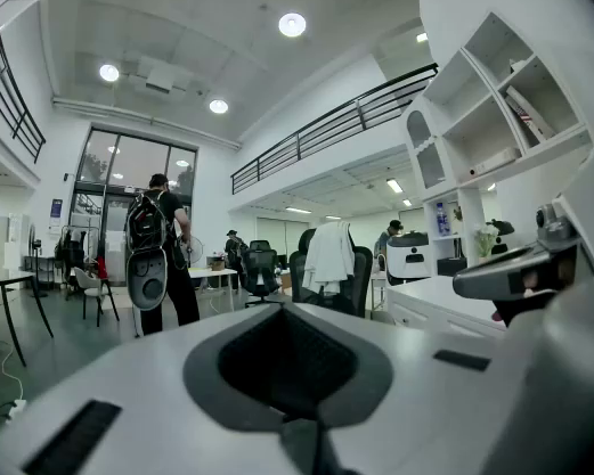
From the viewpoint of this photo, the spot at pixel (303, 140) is 3.56 m away.
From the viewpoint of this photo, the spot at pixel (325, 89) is 3.22 m away.
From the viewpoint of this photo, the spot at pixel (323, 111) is 3.25 m away.
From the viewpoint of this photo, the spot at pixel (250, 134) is 4.90 m away.
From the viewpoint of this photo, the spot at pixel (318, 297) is 1.01 m away.
